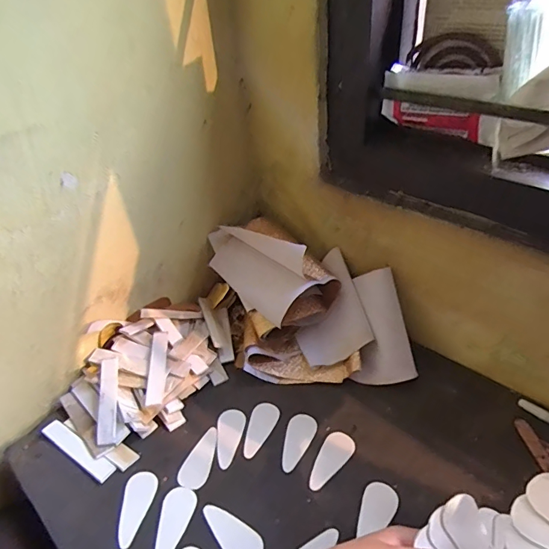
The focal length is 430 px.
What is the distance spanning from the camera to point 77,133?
441 mm

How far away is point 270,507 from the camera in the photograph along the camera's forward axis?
422mm

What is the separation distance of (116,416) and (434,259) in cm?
41.7

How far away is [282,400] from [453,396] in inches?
8.04

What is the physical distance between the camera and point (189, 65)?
0.513 meters

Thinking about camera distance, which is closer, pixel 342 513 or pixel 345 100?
pixel 342 513

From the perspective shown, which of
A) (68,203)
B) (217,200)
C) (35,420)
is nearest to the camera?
(68,203)

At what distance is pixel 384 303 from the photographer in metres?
0.534

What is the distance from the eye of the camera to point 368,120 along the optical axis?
19.77 inches

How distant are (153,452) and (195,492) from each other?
0.070 meters

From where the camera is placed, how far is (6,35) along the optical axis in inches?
14.58

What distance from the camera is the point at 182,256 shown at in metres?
0.607

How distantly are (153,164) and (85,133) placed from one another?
90mm

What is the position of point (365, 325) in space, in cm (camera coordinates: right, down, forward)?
(11.5, 6.4, 53.7)

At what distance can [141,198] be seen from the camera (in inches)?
20.76

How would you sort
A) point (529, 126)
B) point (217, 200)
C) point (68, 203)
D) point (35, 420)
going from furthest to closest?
point (217, 200) → point (35, 420) → point (68, 203) → point (529, 126)

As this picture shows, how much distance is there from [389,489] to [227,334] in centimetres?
28.3

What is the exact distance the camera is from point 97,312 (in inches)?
21.10

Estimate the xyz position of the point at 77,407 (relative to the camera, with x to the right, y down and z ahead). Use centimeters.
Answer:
(-23.9, 16.1, 51.7)

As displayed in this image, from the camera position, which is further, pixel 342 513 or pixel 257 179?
pixel 257 179

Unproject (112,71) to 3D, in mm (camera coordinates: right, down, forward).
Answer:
(-173, -217, 455)

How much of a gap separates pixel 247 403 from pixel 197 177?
0.303m

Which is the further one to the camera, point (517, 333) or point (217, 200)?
point (217, 200)
